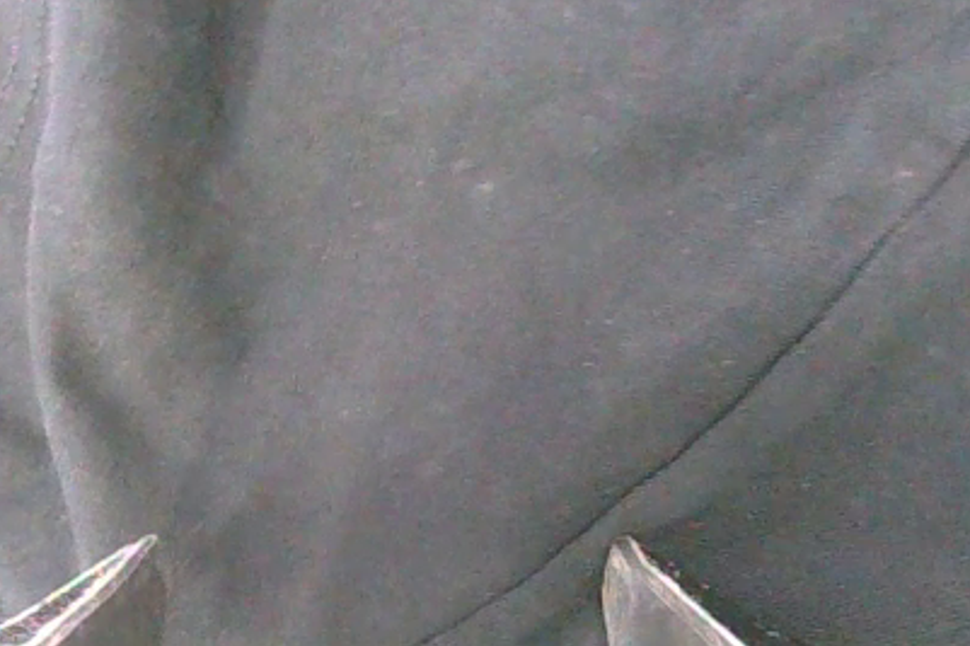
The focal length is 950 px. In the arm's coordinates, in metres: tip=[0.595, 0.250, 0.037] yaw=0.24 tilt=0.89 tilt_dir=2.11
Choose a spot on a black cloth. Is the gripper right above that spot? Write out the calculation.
Black cloth: pixel (390, 233)
Where the gripper would land: (416, 552)
Offset right in the picture ≈ -0.003 m
Offset up in the picture ≈ 0.055 m
Picture right, in the arm's axes = (cos(yaw), sin(yaw)) = (cos(0.24), sin(0.24)) = (0.971, 0.238)
Picture up, in the arm's axes = (-sin(yaw), cos(yaw)) = (-0.238, 0.971)
Move = offset right · picture right + offset up · picture up = -0.003 · (0.971, 0.238) + 0.055 · (-0.238, 0.971) = (-0.016, 0.053) m
Target = tip + move = (0.595, 0.250) + (-0.016, 0.053) = (0.579, 0.303) m
Distance to move = √((-0.016)² + 0.053²) = 0.055 m
Lined up (within 0.02 m)? 0.055 ≥ 0.02, so no
